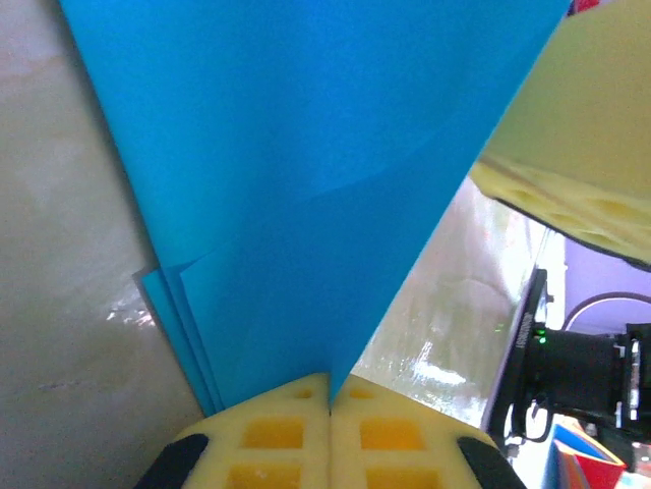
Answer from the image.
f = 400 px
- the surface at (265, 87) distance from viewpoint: 6.2 cm
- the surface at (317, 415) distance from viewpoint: 7.1 cm
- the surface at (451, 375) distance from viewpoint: 19.9 cm
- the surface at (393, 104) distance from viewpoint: 6.9 cm
